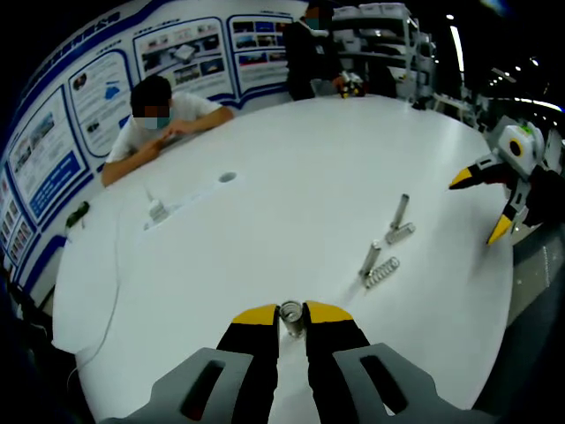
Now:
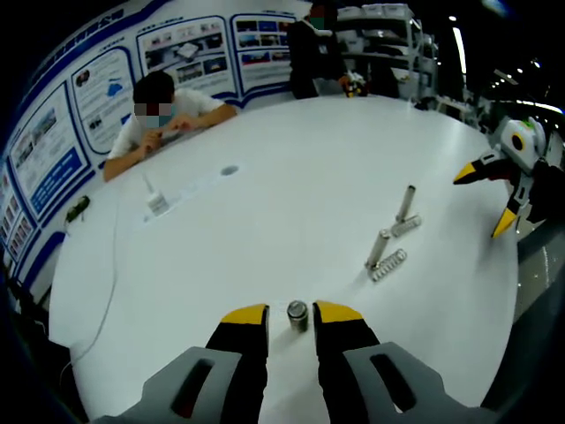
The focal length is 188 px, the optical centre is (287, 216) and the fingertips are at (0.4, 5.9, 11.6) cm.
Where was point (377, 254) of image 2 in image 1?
[370, 263]
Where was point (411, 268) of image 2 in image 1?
[405, 275]
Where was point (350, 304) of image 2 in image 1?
[341, 305]
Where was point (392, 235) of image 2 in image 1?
[385, 243]
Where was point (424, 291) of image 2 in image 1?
[416, 297]
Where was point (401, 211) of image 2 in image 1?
[395, 219]
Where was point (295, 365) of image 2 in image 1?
[290, 366]
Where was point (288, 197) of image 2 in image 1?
[285, 204]
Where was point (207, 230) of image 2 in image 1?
[207, 238]
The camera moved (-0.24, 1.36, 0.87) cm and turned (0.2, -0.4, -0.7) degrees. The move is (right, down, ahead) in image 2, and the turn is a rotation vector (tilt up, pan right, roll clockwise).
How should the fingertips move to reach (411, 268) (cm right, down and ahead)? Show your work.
Match in image 1: (405, 275)
Lens distortion: too large to triangulate
Depth ≈ 18.1 cm
Right of the camera ≈ 14.8 cm
Down from the camera ≈ 6.2 cm
From the fingertips = (right, down, depth) − fingertips = (14.8, 6.2, 18.1) − (0.4, 5.9, 11.6) = (14.4, 0.3, 6.5) cm
Between the fingers? no
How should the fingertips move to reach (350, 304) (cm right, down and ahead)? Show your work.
Match in image 1: (341, 305)
Lens distortion: too large to triangulate
Depth ≈ 16.6 cm
Right of the camera ≈ 6.4 cm
Down from the camera ≈ 8.8 cm
From the fingertips = (right, down, depth) − fingertips = (6.4, 8.8, 16.6) − (0.4, 5.9, 11.6) = (6.0, 2.9, 5.0) cm
Between the fingers? no
